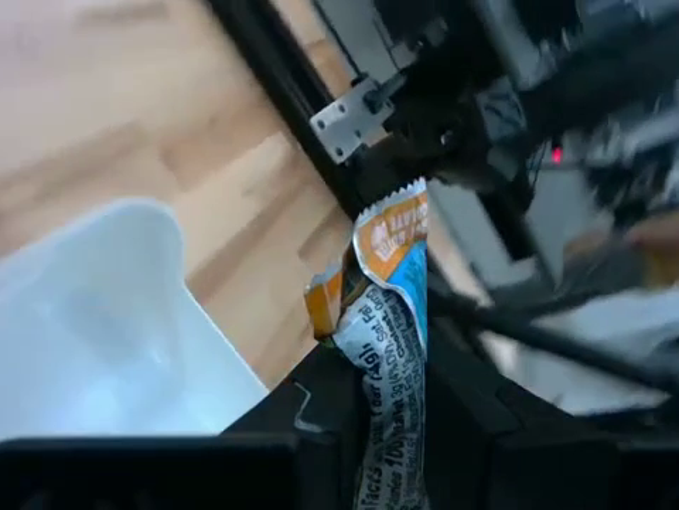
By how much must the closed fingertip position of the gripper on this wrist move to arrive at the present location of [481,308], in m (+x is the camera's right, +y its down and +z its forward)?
(0.136, 0.035, 0.362)

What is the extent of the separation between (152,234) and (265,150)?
0.207 meters

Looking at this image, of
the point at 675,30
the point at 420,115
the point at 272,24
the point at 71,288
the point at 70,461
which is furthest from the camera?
the point at 272,24

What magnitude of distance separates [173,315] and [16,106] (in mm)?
143

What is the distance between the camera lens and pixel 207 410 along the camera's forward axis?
25.5 centimetres

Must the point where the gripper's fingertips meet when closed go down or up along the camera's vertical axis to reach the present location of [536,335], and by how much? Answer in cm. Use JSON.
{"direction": "down", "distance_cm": 6.0}

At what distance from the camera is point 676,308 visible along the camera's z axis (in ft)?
8.613

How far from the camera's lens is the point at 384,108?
1.793 ft

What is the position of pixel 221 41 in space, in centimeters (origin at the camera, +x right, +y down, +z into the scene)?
(-10.2, -18.4, 39.5)

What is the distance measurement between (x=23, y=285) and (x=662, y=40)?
0.401 m

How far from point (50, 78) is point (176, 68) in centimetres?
9.9

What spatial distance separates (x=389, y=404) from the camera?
8.0 centimetres

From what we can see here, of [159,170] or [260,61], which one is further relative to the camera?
[260,61]

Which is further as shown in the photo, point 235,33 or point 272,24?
point 272,24

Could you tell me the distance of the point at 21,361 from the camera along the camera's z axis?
0.659ft

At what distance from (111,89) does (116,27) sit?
0.054 m

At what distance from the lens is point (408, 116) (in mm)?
402

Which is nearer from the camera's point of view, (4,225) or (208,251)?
(4,225)

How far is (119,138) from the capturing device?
28.7 cm

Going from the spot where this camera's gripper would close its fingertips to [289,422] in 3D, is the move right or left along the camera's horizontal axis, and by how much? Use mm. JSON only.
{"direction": "left", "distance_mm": 17}

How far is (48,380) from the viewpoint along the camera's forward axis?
0.677 feet

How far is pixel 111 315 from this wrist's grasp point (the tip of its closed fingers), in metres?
0.171

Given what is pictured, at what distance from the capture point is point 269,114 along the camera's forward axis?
16.25 inches

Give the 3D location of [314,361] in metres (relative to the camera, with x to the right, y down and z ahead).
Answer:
(-0.004, 0.019, 0.081)

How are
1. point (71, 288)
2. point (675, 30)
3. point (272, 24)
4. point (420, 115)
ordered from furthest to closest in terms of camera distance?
point (272, 24) → point (420, 115) → point (675, 30) → point (71, 288)

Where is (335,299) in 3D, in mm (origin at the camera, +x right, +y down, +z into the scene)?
(-1, 8, 82)

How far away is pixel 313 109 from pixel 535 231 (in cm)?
44.7
